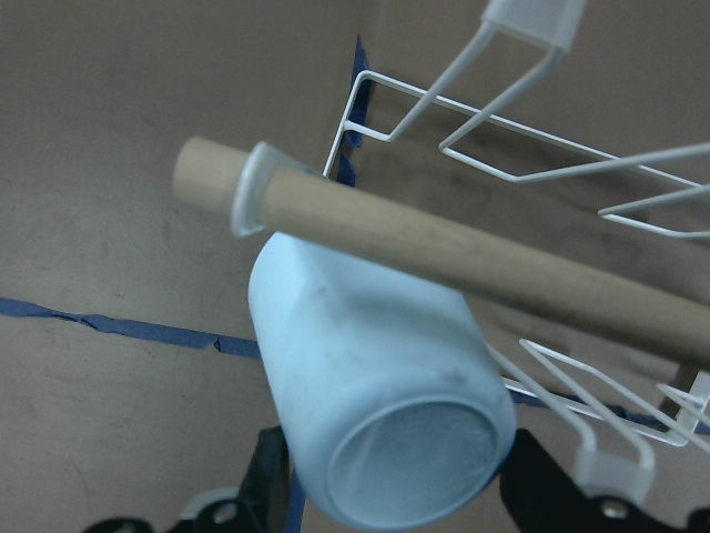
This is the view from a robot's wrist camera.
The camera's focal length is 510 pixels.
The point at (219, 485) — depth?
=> 30.0 cm.
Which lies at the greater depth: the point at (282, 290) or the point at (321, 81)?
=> The point at (321, 81).
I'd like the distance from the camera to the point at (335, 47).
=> 26.4 cm.
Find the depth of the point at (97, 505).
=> 30.5 cm.
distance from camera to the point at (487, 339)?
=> 28.4 cm.
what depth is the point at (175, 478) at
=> 30.1 cm.
